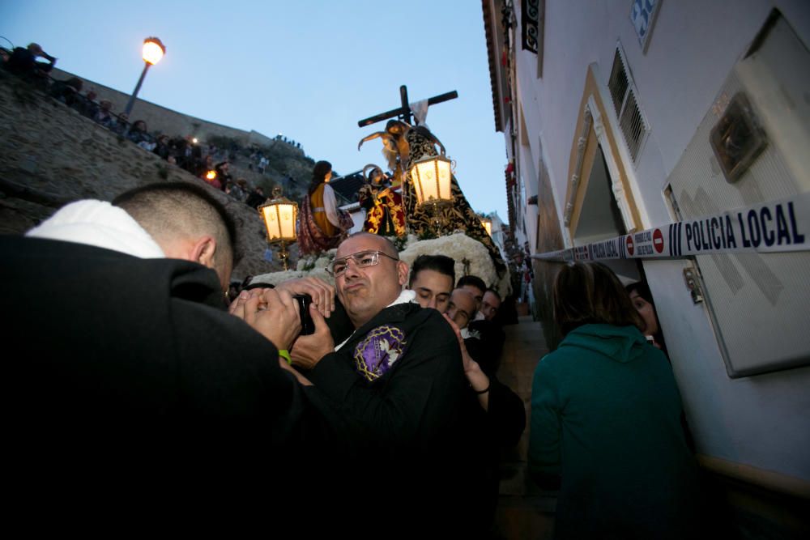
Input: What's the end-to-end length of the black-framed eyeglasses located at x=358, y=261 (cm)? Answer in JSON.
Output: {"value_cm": 14.0}
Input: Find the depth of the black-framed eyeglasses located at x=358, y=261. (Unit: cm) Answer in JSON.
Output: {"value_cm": 79.0}
